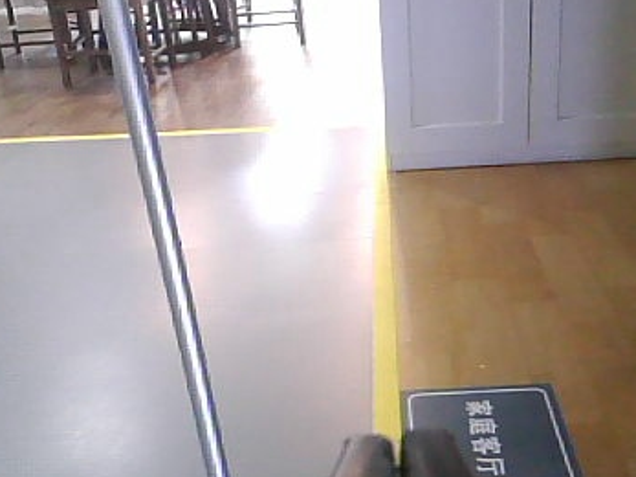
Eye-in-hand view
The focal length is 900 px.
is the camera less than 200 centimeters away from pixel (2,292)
Nope.

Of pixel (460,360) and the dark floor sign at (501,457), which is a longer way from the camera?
Pixel (460,360).

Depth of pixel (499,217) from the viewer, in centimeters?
261.2 centimeters.

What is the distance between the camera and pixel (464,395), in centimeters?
179.9 centimeters.

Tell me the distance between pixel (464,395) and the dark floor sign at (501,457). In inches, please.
8.3 inches.

